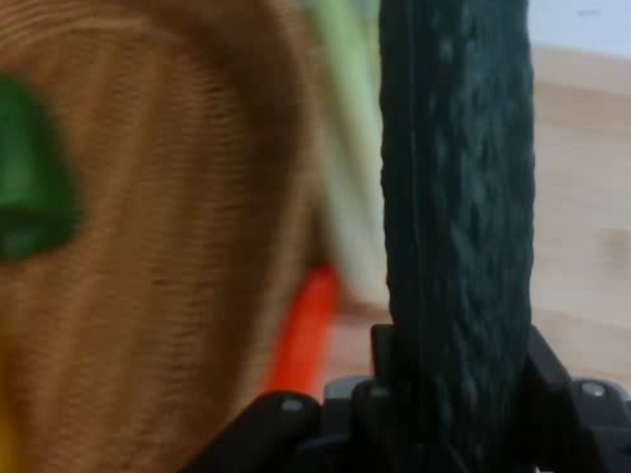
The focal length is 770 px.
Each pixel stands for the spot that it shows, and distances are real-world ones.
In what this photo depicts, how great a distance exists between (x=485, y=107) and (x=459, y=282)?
0.097ft

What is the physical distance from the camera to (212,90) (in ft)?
1.374

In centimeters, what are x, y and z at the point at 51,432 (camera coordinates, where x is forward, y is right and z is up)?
(39.4, -13.1, -9.8)

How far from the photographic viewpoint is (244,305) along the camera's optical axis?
390mm

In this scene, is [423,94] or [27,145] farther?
[27,145]

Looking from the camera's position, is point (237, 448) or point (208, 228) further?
point (208, 228)

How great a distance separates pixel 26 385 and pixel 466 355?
12.66 inches

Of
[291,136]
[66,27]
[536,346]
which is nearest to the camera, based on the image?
[536,346]

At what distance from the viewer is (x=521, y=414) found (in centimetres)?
14.2

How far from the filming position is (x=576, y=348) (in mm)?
381

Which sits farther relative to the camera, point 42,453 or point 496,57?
point 42,453

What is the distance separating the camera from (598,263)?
1.268 feet

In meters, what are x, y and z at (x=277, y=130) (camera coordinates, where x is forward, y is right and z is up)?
(0.389, -0.019, 0.054)

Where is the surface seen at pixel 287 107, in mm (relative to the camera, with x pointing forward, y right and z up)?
(376, -13, 63)

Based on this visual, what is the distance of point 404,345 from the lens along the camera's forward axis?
0.457 ft

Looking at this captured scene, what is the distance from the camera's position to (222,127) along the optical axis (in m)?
0.413

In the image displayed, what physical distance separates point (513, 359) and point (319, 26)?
0.287 meters

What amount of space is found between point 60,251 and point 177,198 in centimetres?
6.7

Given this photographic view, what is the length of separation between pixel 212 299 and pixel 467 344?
0.904ft

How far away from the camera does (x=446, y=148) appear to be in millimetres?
128

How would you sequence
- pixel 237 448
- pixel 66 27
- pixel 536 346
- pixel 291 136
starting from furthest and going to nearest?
pixel 66 27
pixel 291 136
pixel 536 346
pixel 237 448

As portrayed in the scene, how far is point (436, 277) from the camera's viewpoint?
5.18 inches

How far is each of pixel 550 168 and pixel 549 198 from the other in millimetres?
16
